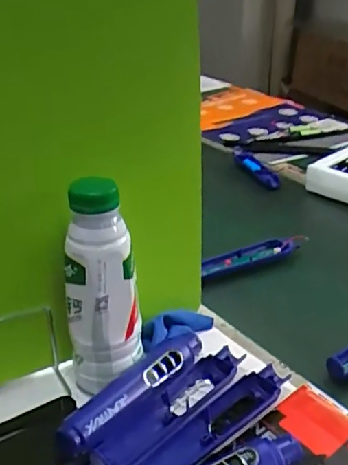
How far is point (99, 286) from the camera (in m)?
0.449
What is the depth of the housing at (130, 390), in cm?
49.0
